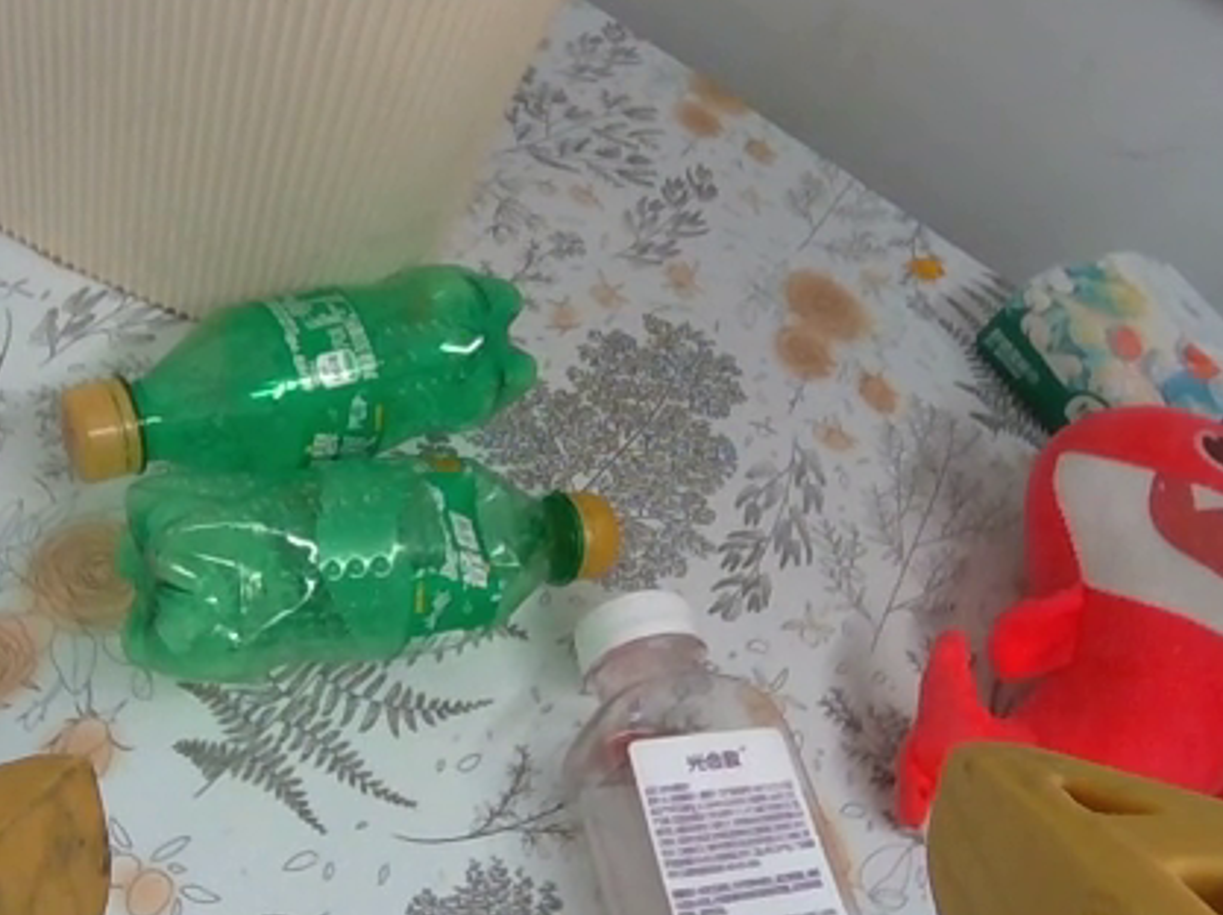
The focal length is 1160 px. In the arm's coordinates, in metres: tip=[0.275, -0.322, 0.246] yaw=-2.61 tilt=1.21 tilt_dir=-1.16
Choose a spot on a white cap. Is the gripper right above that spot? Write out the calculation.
White cap: pixel (620, 620)
Where the gripper would land: below the picture
Gap right in the picture ≈ 0.097 m
Gap up in the picture ≈ 0.153 m
Picture right, in the arm's axes = (cos(yaw), sin(yaw)) = (cos(-2.61), sin(-2.61)) = (-0.862, -0.507)
Picture up, in the arm's axes = (-sin(yaw), cos(yaw)) = (0.507, -0.862)
Move = gap right · picture right + gap up · picture up = 0.097 · (-0.862, -0.507) + 0.153 · (0.507, -0.862) = (-0.006, -0.181) m
Goal = tip + move = (0.275, -0.322) + (-0.006, -0.181) = (0.269, -0.503) m
Distance to move = √((-0.006)² + (-0.181)²) = 0.181 m
Lined up (within 0.02 m)? 0.181 ≥ 0.02, so no
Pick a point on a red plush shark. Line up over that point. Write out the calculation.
Red plush shark: pixel (1189, 555)
Where the gripper would land: below the picture
Gap right in the picture ≈ 0.296 m
Gap up in the picture ≈ 0.188 m
Picture right, in the arm's axes = (cos(yaw), sin(yaw)) = (cos(-2.61), sin(-2.61)) = (-0.862, -0.507)
Picture up, in the arm's axes = (-sin(yaw), cos(yaw)) = (0.507, -0.862)
Move = gap right · picture right + gap up · picture up = 0.296 · (-0.862, -0.507) + 0.188 · (0.507, -0.862) = (-0.160, -0.312) m
Goal = tip + move = (0.275, -0.322) + (-0.160, -0.312) = (0.115, -0.634) m
Distance to move = √((-0.160)² + (-0.312)²) = 0.351 m
Lined up before the move (within 0.02 m)? 0.351 ≥ 0.02, so no
